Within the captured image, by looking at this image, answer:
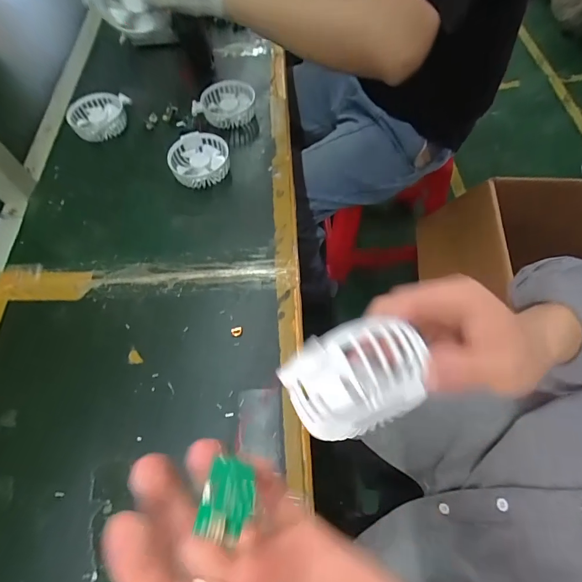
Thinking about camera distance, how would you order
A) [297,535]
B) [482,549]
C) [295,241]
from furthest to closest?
[295,241] → [482,549] → [297,535]

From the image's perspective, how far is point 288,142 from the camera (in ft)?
1.96

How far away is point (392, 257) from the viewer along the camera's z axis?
1.17 metres

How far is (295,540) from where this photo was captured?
176mm

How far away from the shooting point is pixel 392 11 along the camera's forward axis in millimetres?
424

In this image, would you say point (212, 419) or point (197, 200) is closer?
point (212, 419)

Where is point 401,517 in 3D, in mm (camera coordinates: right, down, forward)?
(131, 270, 427)

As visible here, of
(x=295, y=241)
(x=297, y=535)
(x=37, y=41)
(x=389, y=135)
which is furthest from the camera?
(x=37, y=41)

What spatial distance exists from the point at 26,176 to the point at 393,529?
0.70 meters

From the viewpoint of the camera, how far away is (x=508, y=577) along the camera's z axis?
0.32m

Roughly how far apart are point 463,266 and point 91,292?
91.9cm

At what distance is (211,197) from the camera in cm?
54.1

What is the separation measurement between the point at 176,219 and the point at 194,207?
0.101ft

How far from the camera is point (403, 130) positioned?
0.75 m

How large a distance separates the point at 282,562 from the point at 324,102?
87.8cm

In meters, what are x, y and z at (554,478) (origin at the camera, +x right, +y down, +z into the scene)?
(0.247, 0.176, 0.337)

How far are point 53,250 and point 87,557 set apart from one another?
15.35 inches

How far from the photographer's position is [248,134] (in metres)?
0.60

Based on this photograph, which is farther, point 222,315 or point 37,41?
point 37,41

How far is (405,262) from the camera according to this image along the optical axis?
3.858ft

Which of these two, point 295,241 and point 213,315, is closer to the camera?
point 213,315

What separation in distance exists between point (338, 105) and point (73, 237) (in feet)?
2.12

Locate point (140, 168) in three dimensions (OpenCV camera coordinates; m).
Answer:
(-0.237, -0.193, 0.565)
